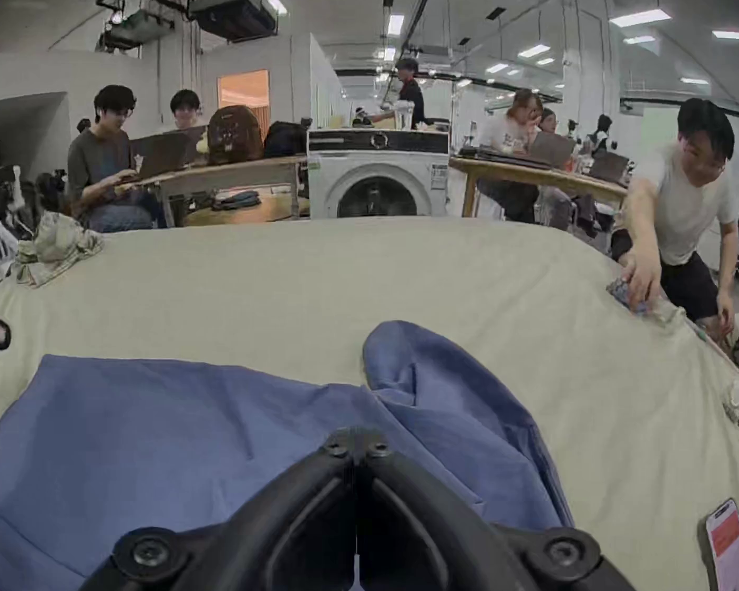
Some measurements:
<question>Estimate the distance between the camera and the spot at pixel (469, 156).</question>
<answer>117.2 centimeters</answer>
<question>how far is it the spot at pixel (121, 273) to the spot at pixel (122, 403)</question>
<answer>45.7 centimeters</answer>
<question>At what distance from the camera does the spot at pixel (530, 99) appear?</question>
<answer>150.2 centimeters</answer>
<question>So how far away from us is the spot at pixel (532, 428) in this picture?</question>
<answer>22.2 centimeters</answer>
